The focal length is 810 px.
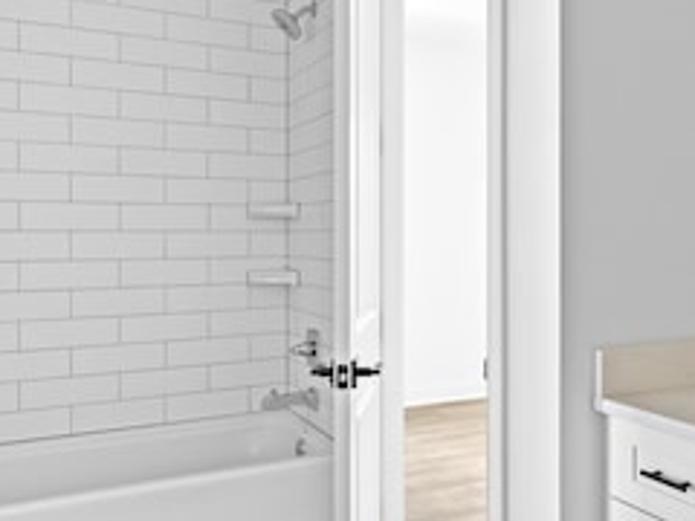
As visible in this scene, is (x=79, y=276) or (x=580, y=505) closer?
(x=580, y=505)

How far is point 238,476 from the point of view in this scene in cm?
264

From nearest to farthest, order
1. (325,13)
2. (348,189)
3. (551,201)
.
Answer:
(551,201), (348,189), (325,13)

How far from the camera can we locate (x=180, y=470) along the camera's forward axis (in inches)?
129

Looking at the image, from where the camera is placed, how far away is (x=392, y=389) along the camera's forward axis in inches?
105

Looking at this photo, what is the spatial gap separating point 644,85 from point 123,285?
229cm

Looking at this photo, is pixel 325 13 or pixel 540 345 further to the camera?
pixel 325 13

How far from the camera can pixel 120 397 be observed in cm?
334

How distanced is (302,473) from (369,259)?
852 mm

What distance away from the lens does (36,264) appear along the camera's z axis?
3247 mm

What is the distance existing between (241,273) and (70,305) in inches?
24.8

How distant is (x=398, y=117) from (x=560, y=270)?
1.16 m

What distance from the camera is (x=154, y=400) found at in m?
3.38

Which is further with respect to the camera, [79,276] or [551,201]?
[79,276]

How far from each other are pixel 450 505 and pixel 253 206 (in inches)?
62.3

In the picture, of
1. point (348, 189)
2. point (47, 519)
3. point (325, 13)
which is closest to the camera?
point (348, 189)

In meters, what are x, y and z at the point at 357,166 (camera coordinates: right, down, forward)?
(0.04, -0.23, 2.00)

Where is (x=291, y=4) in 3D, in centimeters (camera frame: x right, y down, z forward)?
(-21, -107, 346)

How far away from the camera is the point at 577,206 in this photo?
1.59 m

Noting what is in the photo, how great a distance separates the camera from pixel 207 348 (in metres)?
3.45

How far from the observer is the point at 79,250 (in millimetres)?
3289

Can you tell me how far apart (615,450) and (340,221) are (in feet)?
2.67

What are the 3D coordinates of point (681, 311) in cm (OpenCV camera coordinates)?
(74, 11, 169)
